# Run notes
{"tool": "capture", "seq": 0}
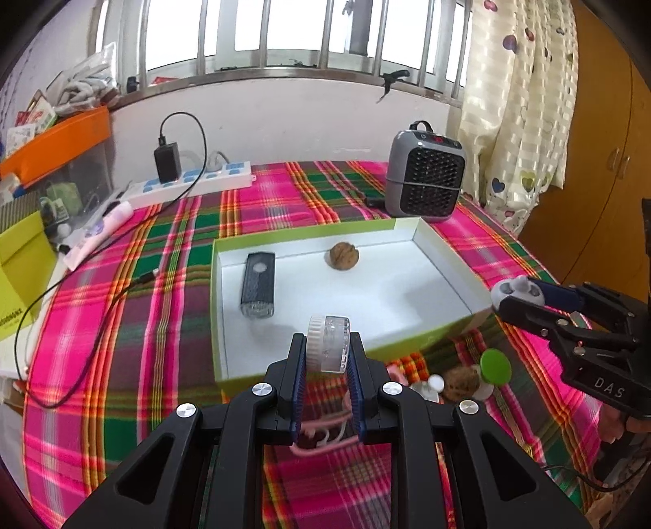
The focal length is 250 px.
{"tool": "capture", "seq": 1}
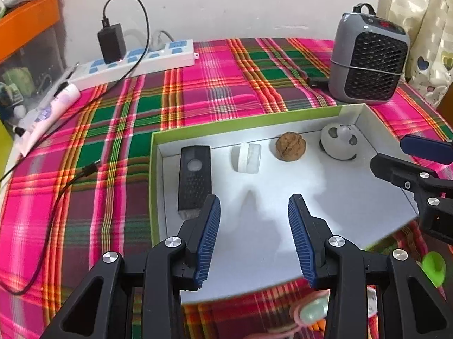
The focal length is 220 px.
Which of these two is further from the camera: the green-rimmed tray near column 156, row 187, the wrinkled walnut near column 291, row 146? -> The wrinkled walnut.
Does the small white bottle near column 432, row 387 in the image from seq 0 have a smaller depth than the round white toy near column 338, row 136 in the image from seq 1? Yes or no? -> Yes.
